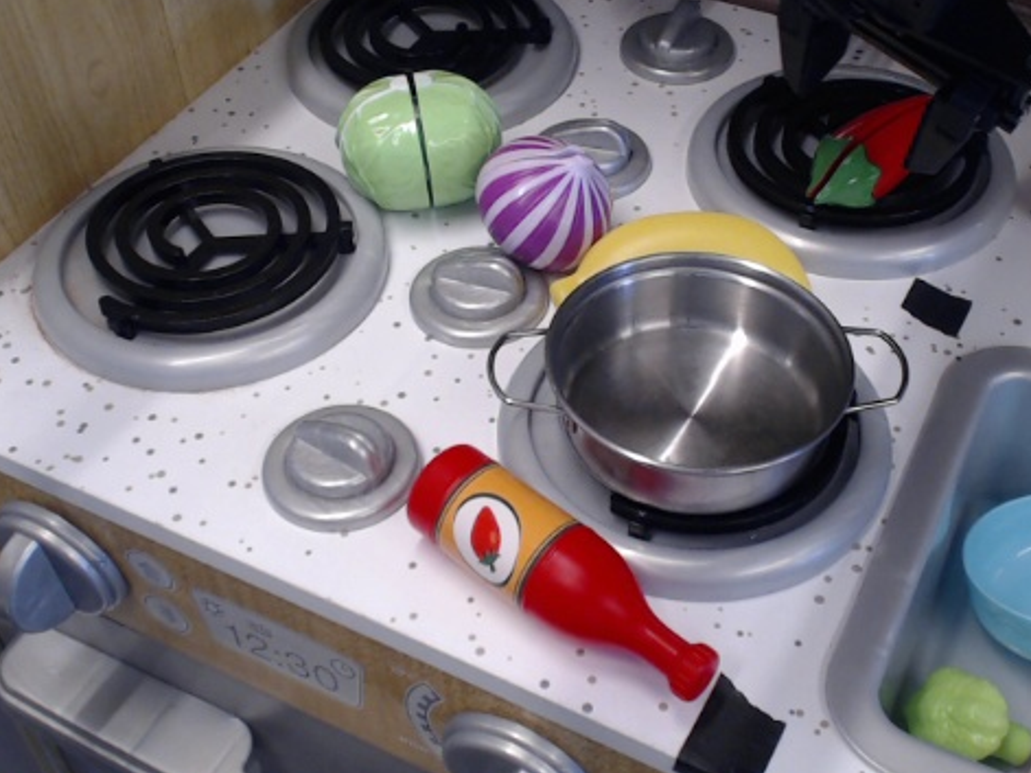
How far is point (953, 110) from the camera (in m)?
0.430
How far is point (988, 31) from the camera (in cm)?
41.7
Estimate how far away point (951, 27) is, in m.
0.418
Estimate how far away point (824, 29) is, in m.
0.467
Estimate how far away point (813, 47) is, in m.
0.467
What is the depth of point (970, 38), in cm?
41.6
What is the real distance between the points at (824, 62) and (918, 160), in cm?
5.4
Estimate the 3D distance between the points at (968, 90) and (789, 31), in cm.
6.9
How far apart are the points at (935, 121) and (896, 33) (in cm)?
3.2
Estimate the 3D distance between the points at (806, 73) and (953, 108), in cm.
6.8
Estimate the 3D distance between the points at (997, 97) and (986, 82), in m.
0.008
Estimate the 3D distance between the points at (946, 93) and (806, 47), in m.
0.056
